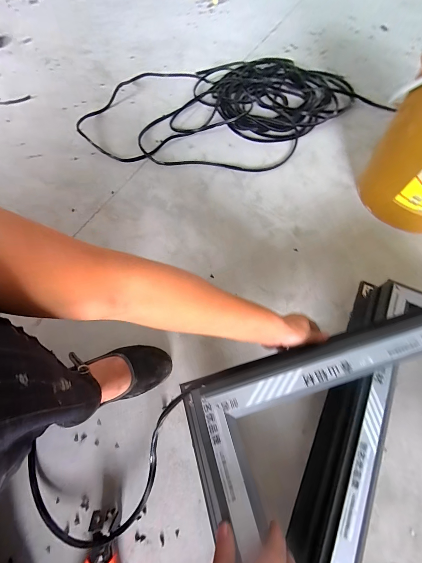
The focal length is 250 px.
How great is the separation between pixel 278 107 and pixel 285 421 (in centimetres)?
93.6

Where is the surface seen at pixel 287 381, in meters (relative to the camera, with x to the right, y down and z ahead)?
(0.105, 0.137, 0.346)

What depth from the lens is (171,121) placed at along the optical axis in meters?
0.86

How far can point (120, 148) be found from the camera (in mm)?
852

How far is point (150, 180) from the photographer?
0.74m

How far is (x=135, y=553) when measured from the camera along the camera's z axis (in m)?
0.39

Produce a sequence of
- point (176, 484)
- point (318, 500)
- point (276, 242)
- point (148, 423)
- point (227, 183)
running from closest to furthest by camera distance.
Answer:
point (318, 500) → point (176, 484) → point (148, 423) → point (276, 242) → point (227, 183)

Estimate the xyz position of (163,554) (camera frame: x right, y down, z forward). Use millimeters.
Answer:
(-73, 421, 388)

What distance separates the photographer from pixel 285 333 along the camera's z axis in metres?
0.37

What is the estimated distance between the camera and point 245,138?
2.684 feet

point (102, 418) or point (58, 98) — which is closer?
point (102, 418)

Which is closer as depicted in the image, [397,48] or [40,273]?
[40,273]

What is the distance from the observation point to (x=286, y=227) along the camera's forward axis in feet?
2.15

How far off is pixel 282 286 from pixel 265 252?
0.10m

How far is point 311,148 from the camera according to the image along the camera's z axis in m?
0.78

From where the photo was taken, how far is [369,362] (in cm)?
35.5

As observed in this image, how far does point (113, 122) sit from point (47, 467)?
0.94m

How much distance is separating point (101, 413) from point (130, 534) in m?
0.19

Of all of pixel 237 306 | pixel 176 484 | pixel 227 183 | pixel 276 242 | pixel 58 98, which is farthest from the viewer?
pixel 58 98

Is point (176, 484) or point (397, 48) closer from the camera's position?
point (176, 484)

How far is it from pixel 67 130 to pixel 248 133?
61.9 centimetres

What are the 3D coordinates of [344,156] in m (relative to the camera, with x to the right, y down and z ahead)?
(0.399, -0.374, 0.752)

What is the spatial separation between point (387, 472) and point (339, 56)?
133.5 centimetres
